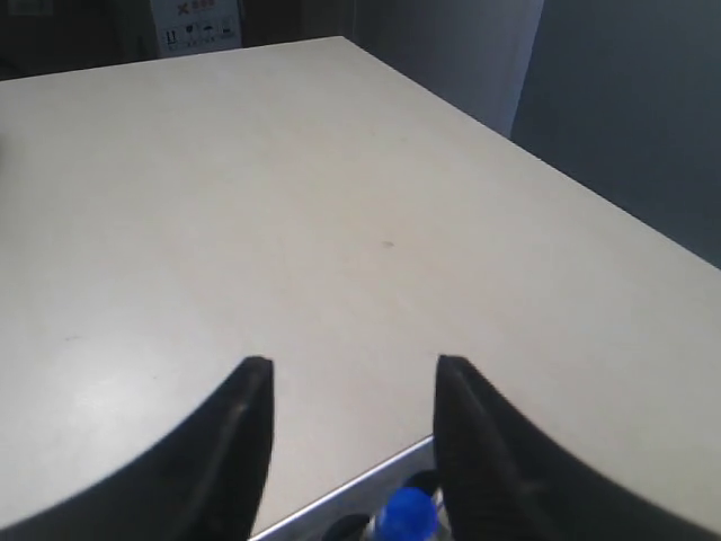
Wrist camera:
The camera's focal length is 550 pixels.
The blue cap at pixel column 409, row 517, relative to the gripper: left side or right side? right
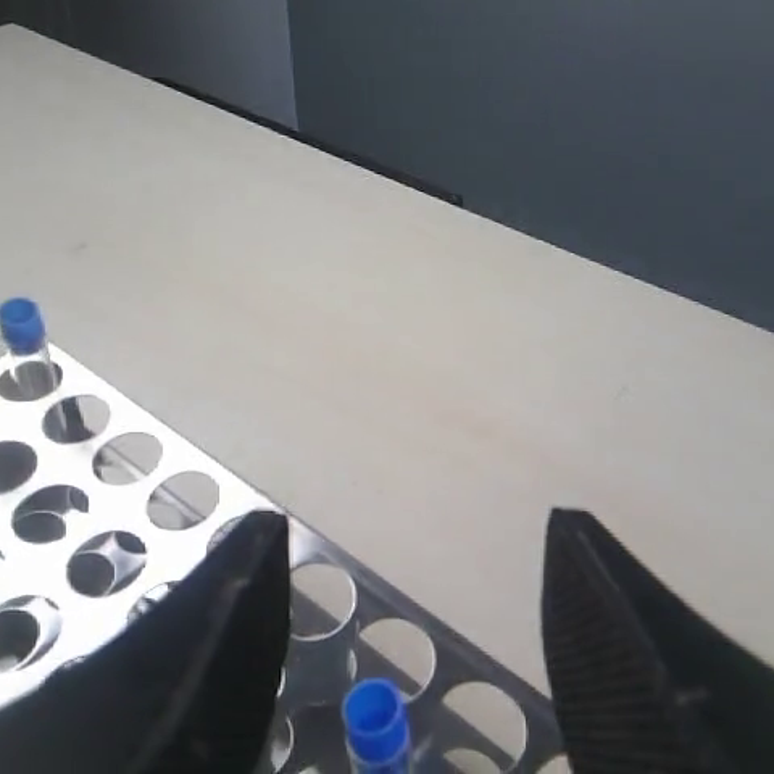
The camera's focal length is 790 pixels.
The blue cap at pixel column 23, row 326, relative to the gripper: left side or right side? left
